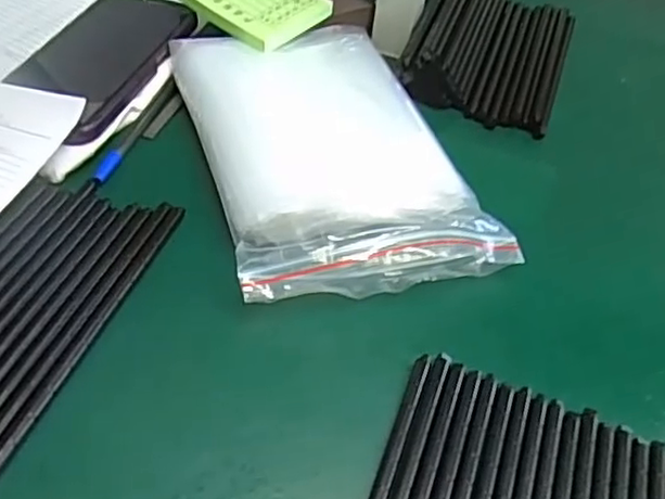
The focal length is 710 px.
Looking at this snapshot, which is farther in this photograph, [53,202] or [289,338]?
[53,202]

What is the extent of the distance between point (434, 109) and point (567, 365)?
0.720 feet

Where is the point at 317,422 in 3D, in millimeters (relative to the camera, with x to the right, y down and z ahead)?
(-7, 79, 327)

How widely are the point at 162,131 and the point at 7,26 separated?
0.606 ft

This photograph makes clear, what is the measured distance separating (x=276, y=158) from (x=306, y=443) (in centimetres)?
17.2

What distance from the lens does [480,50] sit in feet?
1.783

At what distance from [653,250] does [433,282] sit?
0.146 metres

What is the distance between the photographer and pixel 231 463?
0.309 metres

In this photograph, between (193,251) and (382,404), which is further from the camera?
(193,251)

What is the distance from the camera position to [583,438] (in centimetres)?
32.6

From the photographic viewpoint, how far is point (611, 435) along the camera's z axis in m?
0.328

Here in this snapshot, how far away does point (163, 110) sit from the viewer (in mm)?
471

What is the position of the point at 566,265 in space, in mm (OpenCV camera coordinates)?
(137, 9, 415)

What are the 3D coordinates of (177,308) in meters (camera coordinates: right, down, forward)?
(-0.079, 0.030, 0.363)

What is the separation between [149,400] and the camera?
0.325 metres

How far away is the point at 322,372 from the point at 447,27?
290 millimetres

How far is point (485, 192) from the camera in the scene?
0.456 meters

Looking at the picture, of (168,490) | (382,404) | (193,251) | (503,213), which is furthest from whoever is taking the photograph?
(503,213)

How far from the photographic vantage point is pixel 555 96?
53.0 cm

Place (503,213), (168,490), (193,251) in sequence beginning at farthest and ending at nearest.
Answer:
1. (503,213)
2. (193,251)
3. (168,490)

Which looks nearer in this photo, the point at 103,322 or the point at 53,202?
the point at 103,322

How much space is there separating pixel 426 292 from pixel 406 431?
86mm

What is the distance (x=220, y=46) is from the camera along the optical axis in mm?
485
